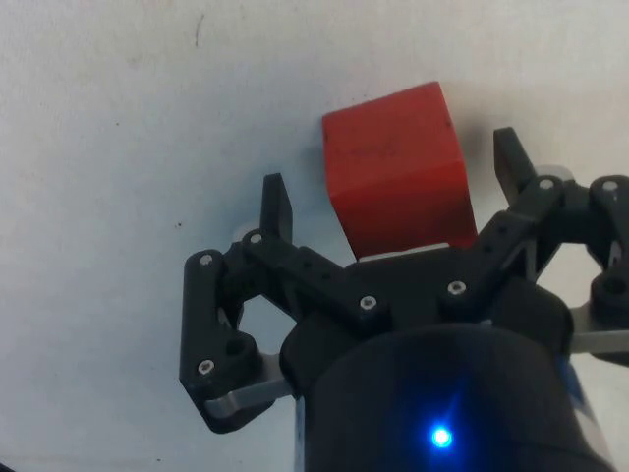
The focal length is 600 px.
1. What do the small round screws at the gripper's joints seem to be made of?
They seem to be made of metal.
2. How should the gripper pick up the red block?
Centre the block between the two fingers, then close them gently on opposite sides before lifting.
3. Does the point at column 309, row 152 sit beyond the 58cm mark from the camera?
No
4. Can you estimate how far the cube @ column 395, row 168 is from the point at column 410, row 37 in cm?
5.2cm
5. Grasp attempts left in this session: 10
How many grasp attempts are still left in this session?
10 grasp attempts
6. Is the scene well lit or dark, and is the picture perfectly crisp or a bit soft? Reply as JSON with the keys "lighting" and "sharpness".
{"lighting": "well lit", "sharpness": "a bit soft"}
